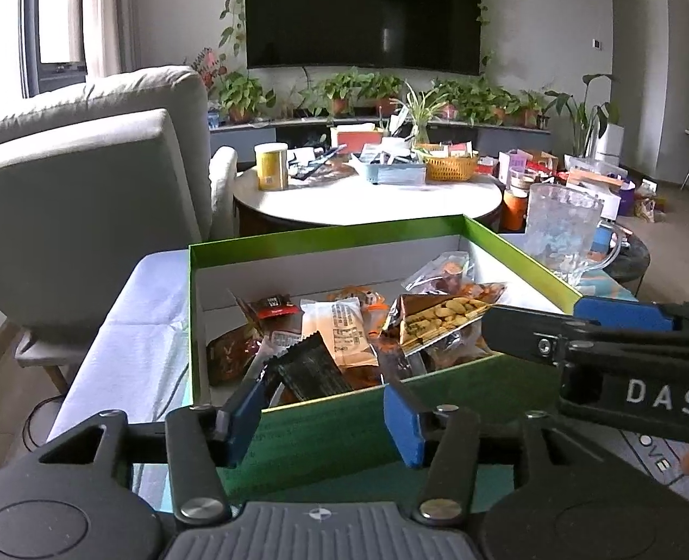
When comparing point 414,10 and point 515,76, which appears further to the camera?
point 515,76

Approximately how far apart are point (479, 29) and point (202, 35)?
1.804 meters

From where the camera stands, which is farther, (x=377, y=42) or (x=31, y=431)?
(x=377, y=42)

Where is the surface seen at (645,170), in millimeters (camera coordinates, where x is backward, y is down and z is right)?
(-3239, -1148, 3116)

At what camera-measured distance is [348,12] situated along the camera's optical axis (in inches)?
83.72

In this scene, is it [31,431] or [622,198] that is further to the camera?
[622,198]

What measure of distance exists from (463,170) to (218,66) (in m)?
1.793

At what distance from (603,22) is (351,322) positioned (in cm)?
375.4

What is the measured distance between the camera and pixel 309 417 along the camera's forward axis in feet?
0.591

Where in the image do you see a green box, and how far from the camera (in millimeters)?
[346, 430], 194 millimeters

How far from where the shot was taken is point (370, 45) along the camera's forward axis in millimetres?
2258

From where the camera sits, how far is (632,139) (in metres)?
3.163

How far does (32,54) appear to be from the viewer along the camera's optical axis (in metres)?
1.171

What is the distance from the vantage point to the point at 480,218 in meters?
0.875

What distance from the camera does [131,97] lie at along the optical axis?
519 millimetres

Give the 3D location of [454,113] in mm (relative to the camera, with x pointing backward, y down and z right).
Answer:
(-2428, -1076, 722)

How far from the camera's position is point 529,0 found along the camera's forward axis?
223.4cm

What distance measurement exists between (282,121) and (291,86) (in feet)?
0.955
